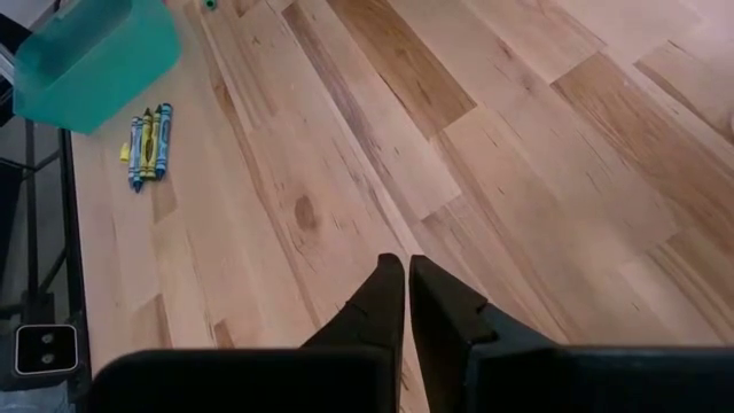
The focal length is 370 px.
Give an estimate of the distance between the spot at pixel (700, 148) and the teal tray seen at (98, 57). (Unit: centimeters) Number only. 52.2
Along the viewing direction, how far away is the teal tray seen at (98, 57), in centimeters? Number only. 38.7
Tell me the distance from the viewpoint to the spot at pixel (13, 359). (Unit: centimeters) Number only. 28.9
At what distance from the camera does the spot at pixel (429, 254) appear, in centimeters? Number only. 24.7
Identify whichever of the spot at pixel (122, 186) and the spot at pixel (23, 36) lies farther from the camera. spot at pixel (23, 36)
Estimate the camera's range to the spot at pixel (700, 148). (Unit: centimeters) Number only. 20.6
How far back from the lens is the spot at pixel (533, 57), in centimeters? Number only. 26.1
